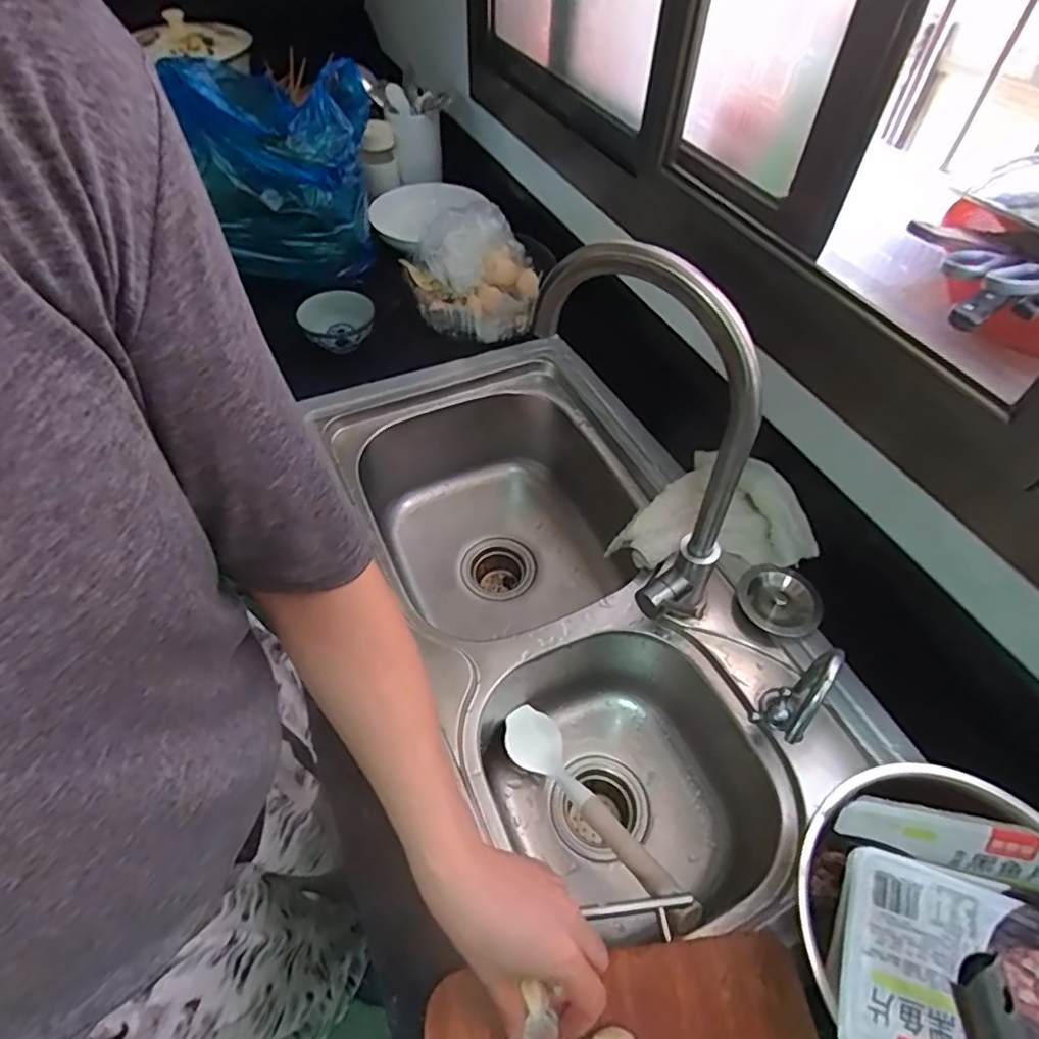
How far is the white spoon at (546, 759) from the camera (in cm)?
62.7
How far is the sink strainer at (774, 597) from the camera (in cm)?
68.0
